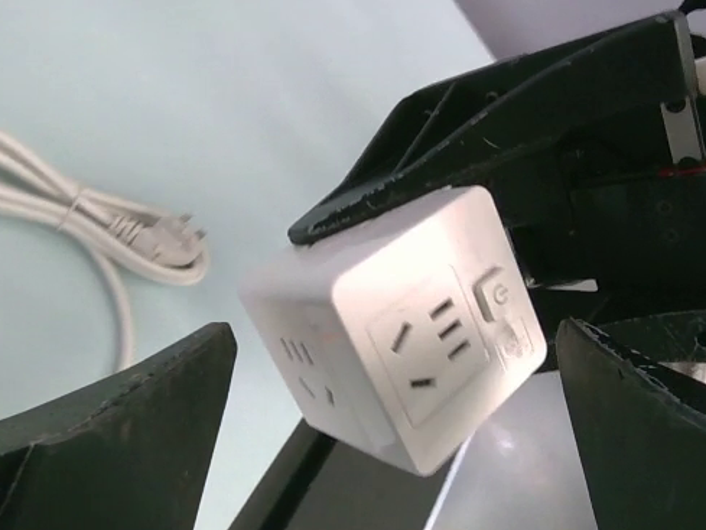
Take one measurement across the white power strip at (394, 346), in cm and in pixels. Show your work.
Real size ≈ 7.5 cm
Opposite edges: (289, 387), (527, 296)
Size in pixels = √((527 - 289)² + (387 - 296)²) = 255 px
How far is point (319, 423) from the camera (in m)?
0.17
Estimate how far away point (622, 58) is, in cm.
14.8
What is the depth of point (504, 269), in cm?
15.4
